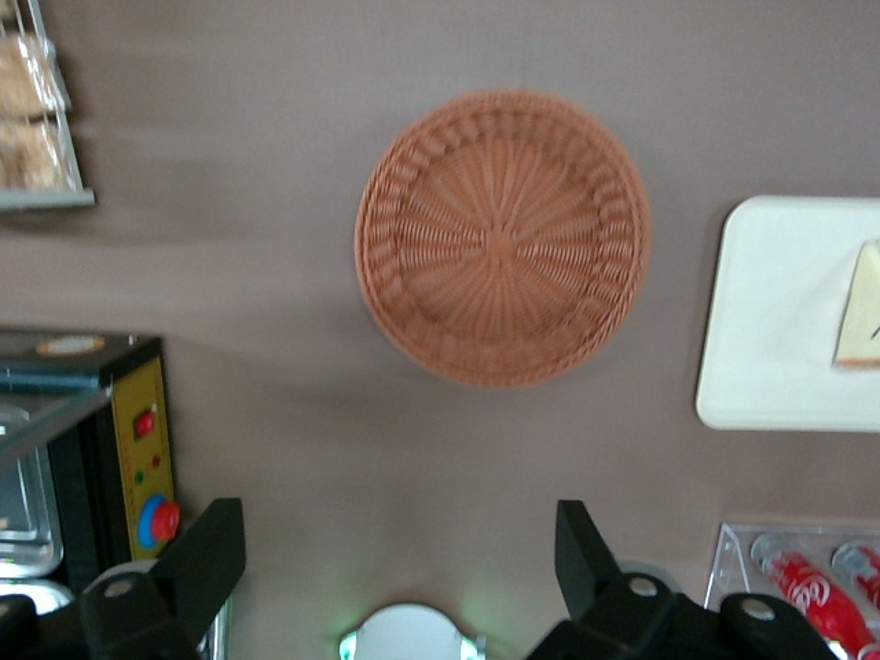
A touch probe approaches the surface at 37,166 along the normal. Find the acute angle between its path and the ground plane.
79°.
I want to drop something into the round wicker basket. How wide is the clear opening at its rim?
0.274 meters.
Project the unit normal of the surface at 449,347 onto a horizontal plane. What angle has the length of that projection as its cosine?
38°.
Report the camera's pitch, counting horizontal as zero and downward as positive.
75°.
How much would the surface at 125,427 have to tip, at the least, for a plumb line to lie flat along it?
1°.
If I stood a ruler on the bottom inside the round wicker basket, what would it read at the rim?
0.045 meters.
